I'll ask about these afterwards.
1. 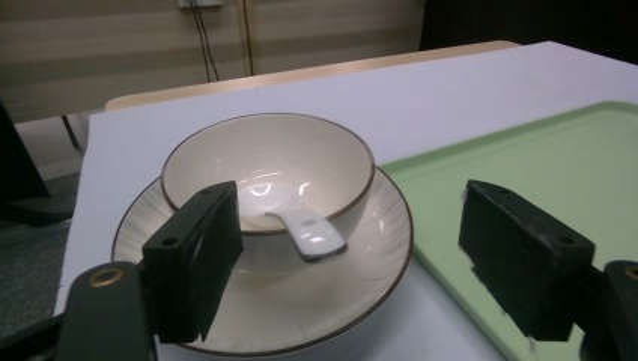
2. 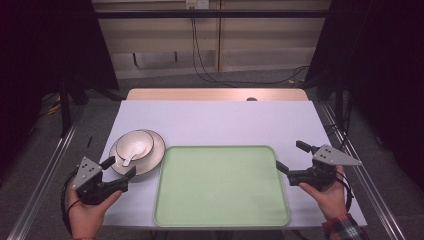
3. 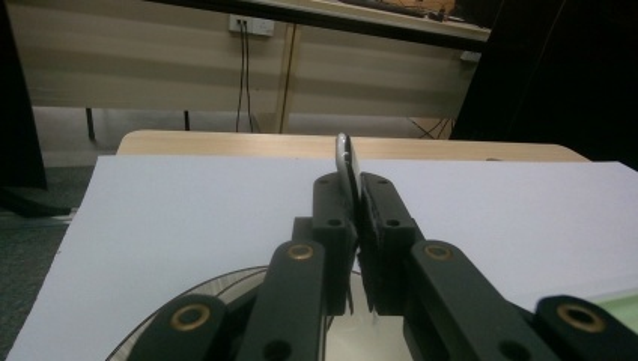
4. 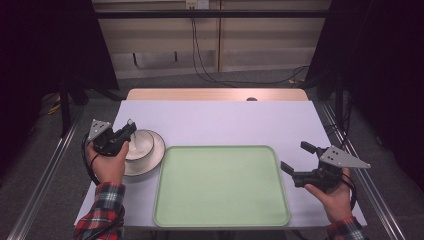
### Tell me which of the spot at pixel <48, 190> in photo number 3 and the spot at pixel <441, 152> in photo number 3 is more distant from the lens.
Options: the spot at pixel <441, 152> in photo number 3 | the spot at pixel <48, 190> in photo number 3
the spot at pixel <48, 190> in photo number 3

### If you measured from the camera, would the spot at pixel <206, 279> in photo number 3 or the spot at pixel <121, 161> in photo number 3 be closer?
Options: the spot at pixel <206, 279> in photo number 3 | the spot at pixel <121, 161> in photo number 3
the spot at pixel <206, 279> in photo number 3

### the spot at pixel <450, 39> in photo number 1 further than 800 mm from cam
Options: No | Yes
Yes

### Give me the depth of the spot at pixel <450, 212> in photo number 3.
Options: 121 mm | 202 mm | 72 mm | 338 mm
338 mm

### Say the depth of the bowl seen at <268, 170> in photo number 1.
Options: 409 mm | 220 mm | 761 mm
220 mm

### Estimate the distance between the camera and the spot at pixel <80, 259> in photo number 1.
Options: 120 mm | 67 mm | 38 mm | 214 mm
214 mm

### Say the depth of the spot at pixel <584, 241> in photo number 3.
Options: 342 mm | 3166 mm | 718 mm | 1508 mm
342 mm

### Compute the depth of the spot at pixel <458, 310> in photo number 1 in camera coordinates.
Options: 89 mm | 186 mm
186 mm

